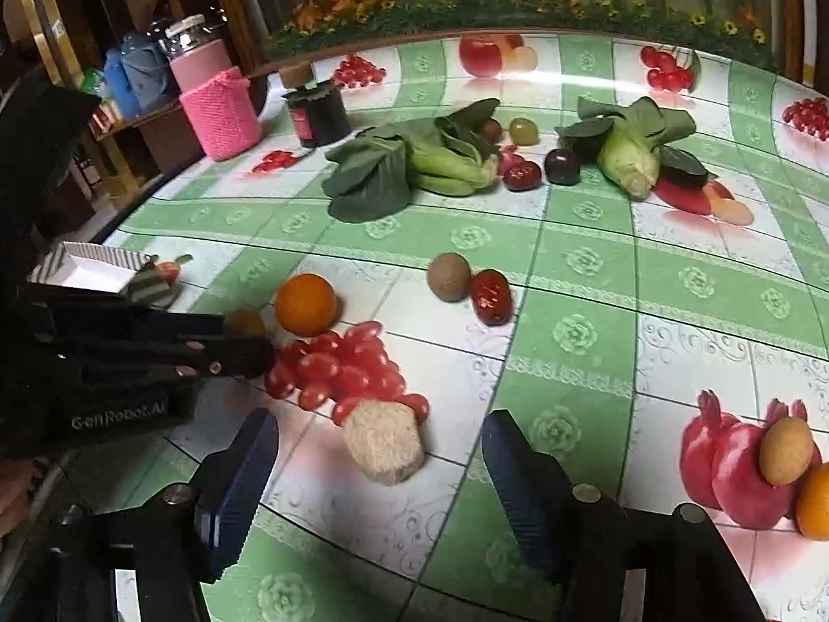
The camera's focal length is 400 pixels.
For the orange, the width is 3.1 cm.
